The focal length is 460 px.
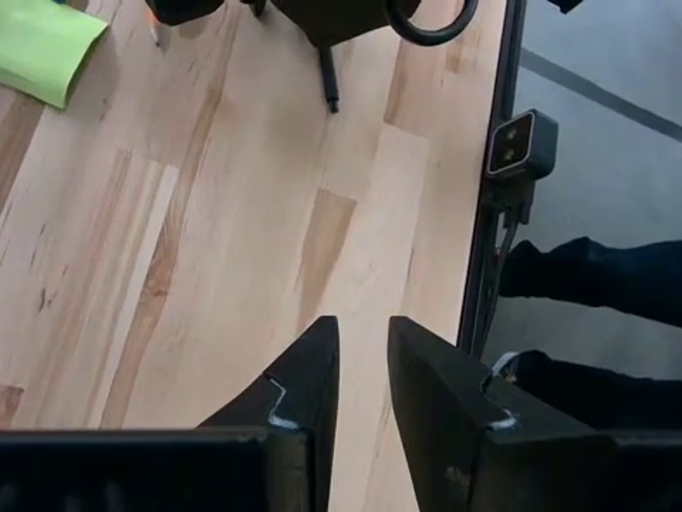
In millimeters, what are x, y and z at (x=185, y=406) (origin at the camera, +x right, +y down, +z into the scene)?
(-96, 93, 280)

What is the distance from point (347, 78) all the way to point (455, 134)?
10.1 centimetres

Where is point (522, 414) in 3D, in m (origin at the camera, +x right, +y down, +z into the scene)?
(0.024, 0.021, 0.062)

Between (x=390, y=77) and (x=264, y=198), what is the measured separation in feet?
0.488

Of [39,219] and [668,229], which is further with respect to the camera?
[668,229]

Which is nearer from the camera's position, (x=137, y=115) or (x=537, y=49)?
(x=137, y=115)

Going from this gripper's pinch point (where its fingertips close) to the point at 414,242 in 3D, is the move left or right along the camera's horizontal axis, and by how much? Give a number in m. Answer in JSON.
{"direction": "right", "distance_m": 0.048}

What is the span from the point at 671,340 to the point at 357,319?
166.0cm

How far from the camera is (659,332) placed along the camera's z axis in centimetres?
153.8

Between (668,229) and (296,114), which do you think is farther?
(668,229)

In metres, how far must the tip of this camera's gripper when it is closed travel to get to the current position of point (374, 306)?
0.226

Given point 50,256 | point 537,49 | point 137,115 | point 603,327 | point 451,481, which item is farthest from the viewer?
point 537,49

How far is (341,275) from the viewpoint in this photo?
330mm

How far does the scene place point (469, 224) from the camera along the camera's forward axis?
374 mm

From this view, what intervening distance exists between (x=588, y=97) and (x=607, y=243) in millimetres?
535

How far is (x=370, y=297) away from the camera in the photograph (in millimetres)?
334

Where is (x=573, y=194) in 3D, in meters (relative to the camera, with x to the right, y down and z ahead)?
(0.764, -0.203, 1.528)

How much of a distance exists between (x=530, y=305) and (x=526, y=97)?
0.694 m

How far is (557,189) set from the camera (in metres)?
1.508

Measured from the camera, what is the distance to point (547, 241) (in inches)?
57.16

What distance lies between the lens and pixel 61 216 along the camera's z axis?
274mm

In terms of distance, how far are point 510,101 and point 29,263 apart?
1.289 feet

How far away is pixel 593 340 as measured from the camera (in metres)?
1.434

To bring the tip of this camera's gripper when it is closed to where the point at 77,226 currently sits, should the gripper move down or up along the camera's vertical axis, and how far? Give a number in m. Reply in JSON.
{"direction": "up", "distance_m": 0.038}

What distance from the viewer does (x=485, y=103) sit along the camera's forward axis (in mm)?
402

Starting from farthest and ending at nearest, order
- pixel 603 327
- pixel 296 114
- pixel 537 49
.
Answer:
pixel 537 49 > pixel 603 327 > pixel 296 114

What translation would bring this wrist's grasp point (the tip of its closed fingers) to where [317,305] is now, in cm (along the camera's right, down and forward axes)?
(-2.4, 1.4, 21.0)
